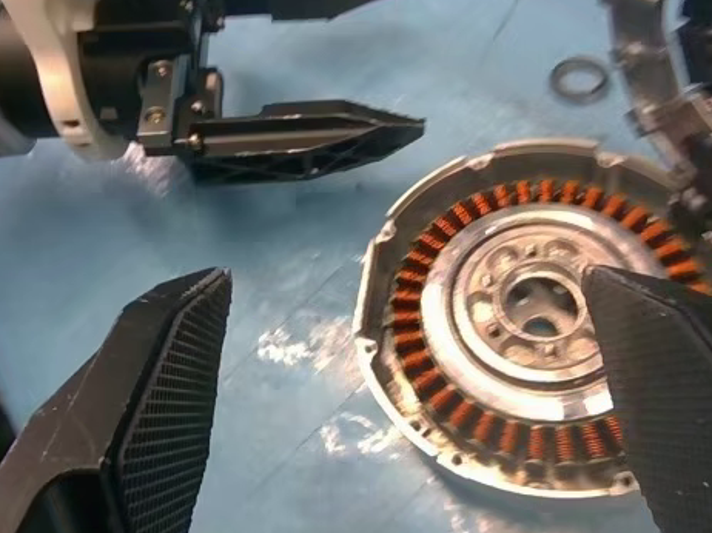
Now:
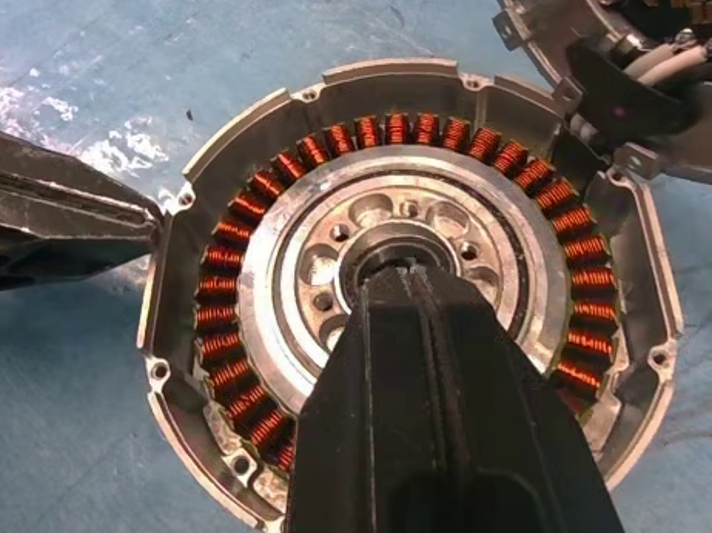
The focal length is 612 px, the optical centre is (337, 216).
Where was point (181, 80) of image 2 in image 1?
hidden
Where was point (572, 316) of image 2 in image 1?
hidden
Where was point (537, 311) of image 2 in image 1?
hidden
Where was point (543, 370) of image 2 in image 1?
hidden
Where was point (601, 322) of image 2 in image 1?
hidden
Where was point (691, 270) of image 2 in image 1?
out of view
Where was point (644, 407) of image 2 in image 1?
out of view
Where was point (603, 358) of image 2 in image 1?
hidden
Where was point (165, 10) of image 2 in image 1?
hidden
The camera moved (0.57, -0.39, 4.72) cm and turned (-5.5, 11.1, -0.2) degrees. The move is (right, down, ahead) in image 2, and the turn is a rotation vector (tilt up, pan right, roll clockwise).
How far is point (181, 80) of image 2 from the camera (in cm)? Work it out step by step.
Same point in image 1: hidden, so can't triangulate
Depth by eye: about 18.2 cm
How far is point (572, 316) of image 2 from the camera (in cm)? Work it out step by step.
Same point in image 1: hidden, so can't triangulate
Depth by eye: about 11.0 cm
